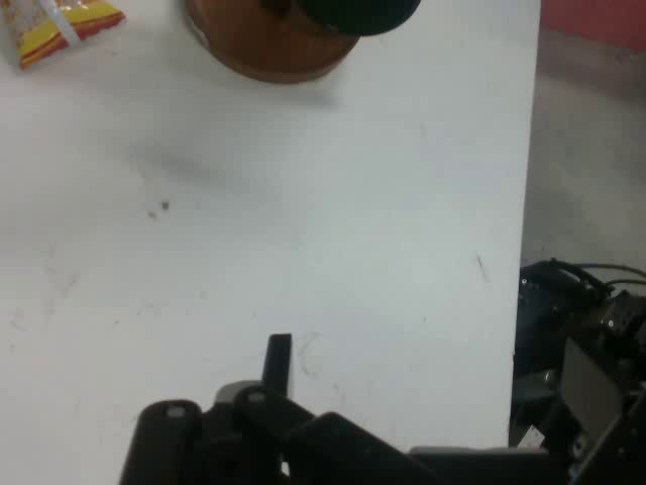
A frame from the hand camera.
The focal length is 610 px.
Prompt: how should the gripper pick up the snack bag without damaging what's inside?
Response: Gently, by its crimped edge

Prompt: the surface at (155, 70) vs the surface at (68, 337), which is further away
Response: The surface at (155, 70).

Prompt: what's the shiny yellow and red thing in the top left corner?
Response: It looks like a small snack packet.

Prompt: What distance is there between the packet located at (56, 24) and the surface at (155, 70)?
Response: Approximately 2.9 inches.

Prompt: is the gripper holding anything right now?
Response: No, there's nothing in the gripper.

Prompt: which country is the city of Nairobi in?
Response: Kenya

